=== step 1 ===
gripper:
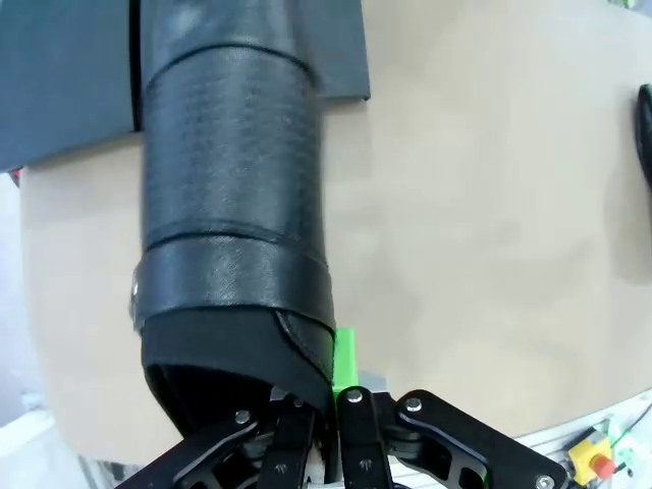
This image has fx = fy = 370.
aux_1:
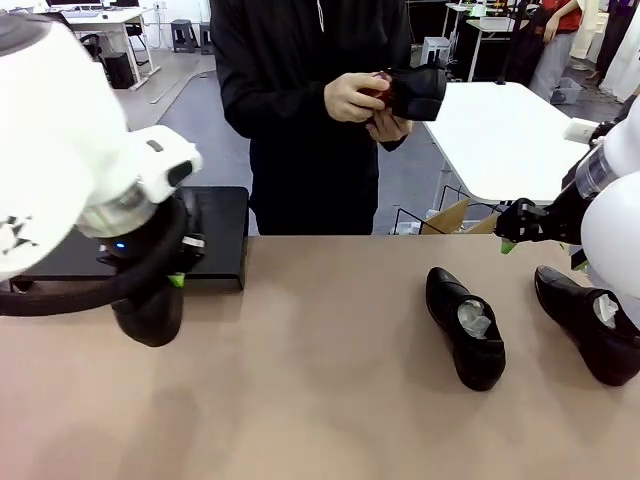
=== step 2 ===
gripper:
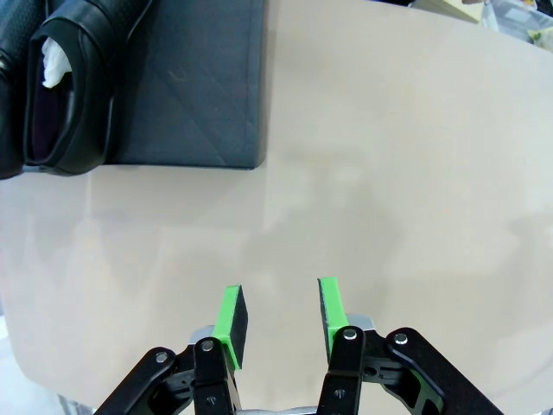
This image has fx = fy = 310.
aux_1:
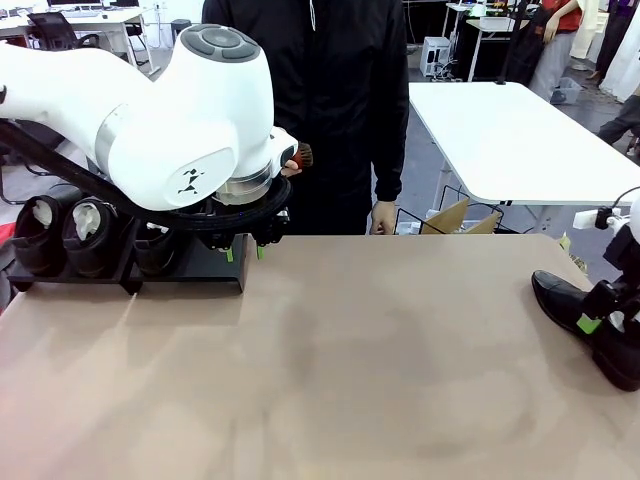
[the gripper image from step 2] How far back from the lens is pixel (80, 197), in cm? 34.9 cm
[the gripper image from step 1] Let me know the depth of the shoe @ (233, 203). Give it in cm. 10.7 cm
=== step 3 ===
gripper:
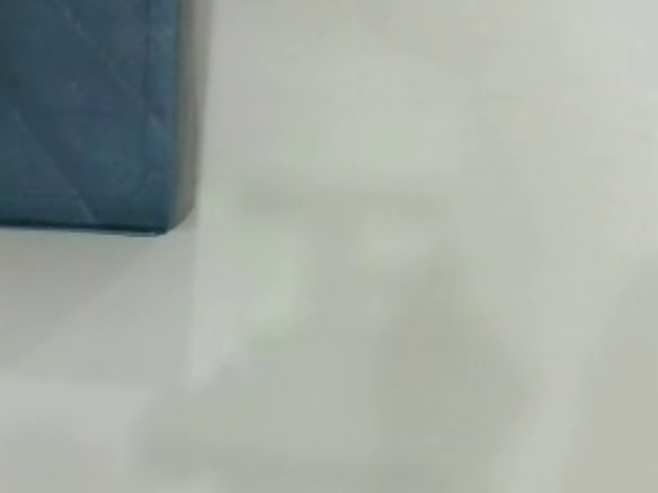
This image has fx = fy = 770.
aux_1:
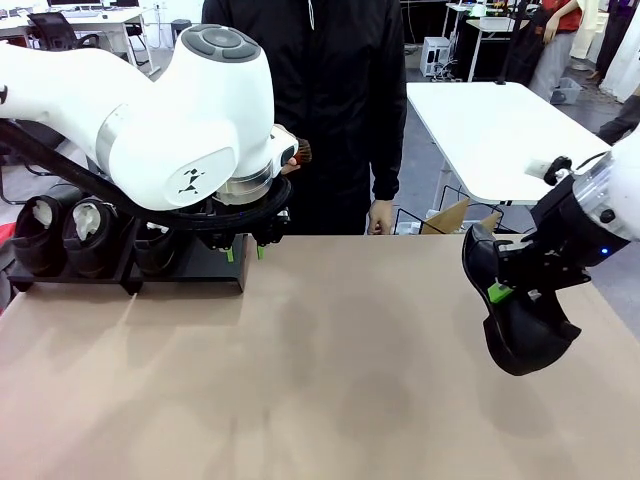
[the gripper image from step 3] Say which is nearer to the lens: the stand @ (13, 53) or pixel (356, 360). the stand @ (13, 53)
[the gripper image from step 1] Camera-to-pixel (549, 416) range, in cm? 37.2 cm
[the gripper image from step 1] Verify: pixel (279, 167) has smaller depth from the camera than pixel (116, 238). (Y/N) Y
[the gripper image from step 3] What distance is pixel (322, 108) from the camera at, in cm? 33.8 cm
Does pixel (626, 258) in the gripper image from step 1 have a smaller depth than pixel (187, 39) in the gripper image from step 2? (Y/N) N
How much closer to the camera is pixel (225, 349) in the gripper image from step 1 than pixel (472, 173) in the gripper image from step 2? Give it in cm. 22.3 cm
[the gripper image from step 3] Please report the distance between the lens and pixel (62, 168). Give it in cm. 26.6 cm
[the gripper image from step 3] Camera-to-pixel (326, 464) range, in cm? 33.0 cm
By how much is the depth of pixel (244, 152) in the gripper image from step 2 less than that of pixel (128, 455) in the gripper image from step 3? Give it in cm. 5.2 cm
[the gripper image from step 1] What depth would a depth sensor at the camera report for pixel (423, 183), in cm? 36.9 cm
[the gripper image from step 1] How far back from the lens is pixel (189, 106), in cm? 11.2 cm
